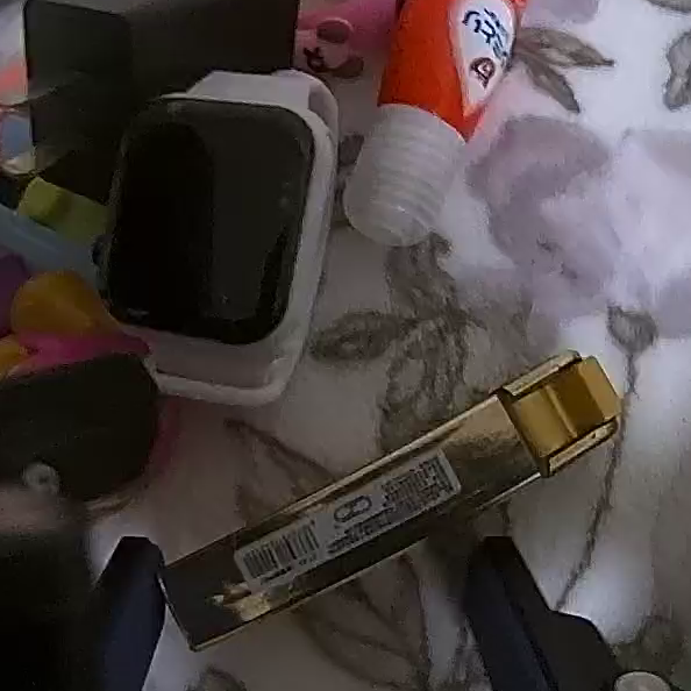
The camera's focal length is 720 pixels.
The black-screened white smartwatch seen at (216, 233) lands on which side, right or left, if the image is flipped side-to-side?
Right.
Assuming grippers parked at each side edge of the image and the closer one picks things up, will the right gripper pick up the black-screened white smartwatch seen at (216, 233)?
No.
